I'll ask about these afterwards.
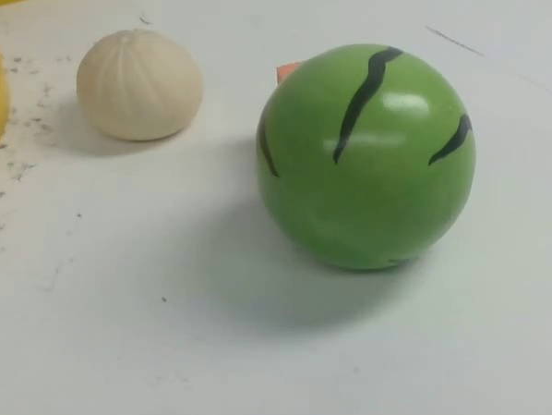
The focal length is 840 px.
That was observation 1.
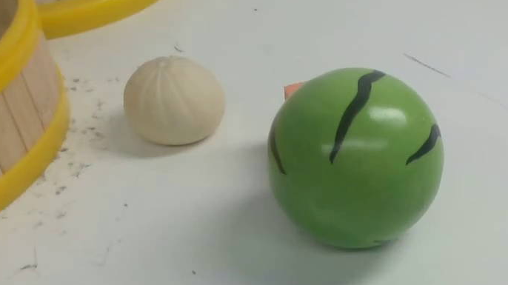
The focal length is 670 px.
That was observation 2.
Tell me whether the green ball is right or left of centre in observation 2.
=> Right
